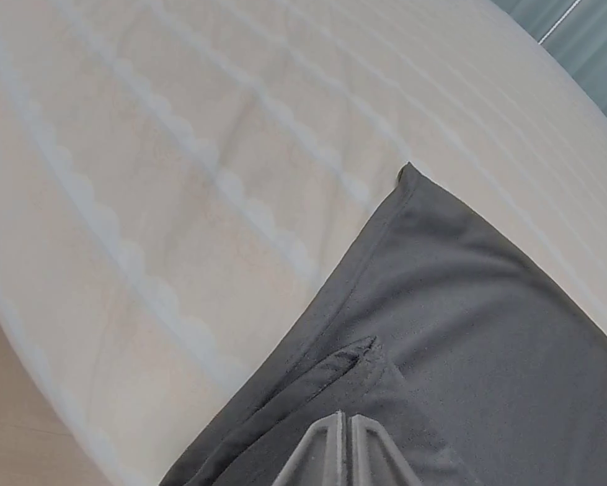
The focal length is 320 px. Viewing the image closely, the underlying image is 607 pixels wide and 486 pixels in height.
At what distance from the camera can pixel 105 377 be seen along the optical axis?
14.1 centimetres

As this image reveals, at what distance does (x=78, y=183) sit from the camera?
0.178m

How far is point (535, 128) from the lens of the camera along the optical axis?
42.3cm

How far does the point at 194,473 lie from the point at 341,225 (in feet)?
0.558

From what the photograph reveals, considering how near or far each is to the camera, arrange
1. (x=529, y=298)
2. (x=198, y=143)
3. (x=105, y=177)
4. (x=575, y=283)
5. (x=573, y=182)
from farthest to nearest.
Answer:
(x=573, y=182), (x=575, y=283), (x=529, y=298), (x=198, y=143), (x=105, y=177)

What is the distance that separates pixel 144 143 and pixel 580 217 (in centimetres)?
51.3

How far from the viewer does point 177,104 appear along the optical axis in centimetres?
22.5

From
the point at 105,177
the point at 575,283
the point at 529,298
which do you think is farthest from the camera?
the point at 575,283

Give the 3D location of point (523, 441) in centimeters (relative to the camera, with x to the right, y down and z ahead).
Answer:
(15.7, 14.5, 17.4)

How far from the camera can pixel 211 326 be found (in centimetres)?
16.8

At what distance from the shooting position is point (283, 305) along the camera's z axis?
18.5cm

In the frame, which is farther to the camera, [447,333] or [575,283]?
[575,283]

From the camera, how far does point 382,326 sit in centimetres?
18.9

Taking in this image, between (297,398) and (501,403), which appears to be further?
(501,403)

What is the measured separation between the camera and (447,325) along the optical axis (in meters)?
0.202

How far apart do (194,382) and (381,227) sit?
156 mm

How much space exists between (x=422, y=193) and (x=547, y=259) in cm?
17.8

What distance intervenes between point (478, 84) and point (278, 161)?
38.4 centimetres

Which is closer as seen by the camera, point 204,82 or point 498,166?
point 204,82

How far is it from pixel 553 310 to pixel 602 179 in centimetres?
45.7

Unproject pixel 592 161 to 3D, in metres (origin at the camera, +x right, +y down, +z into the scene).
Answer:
(0.574, -0.175, 0.482)

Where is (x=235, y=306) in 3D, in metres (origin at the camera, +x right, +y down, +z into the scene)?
(-0.038, 0.035, 0.177)

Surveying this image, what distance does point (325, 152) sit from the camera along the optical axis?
0.811 feet
